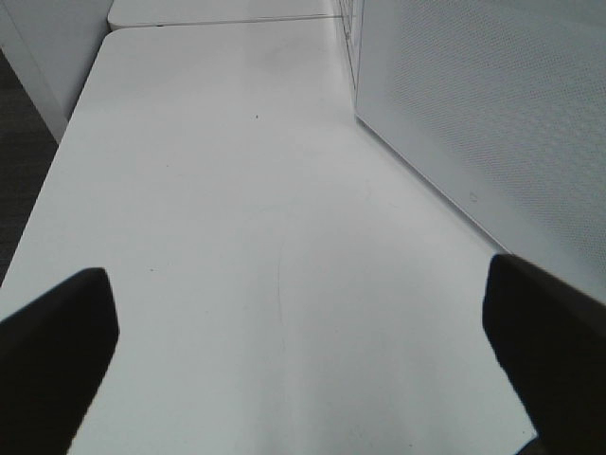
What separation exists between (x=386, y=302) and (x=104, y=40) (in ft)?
1.83

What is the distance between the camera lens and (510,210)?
38.4 centimetres

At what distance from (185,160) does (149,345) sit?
211 millimetres

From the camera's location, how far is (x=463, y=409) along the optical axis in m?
0.34

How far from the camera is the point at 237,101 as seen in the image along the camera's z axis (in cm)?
57.7

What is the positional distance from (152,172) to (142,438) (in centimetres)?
26.8

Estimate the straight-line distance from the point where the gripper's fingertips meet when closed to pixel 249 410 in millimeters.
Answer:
254

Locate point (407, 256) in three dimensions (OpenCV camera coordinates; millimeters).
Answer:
(96, 45, 423)

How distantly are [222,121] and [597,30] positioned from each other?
388 mm

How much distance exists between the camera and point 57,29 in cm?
56.6

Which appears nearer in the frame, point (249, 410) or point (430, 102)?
point (249, 410)

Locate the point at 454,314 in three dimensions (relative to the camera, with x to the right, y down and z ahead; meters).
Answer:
(0.125, 0.088, 0.386)

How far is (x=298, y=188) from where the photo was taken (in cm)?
48.2

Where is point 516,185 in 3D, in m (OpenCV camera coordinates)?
(0.167, -0.017, 0.366)

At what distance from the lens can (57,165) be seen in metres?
0.52

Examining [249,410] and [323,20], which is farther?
[323,20]

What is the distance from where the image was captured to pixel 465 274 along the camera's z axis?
0.41 metres

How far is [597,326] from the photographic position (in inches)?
3.31

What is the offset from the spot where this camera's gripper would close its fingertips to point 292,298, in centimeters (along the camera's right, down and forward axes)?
(-0.8, 4.7, 28.0)

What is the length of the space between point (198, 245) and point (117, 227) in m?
0.09

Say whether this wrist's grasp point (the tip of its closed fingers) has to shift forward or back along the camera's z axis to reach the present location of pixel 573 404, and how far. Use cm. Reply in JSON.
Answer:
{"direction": "back", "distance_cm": 3.1}

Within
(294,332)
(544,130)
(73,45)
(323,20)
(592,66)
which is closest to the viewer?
(592,66)

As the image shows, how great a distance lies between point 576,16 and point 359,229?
0.791 ft

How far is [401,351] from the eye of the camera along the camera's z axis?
1.205 feet

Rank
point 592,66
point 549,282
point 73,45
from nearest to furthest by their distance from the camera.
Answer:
point 549,282, point 592,66, point 73,45

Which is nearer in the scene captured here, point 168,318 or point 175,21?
point 168,318

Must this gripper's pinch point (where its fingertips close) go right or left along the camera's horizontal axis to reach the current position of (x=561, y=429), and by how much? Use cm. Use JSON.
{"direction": "right", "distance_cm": 5.2}
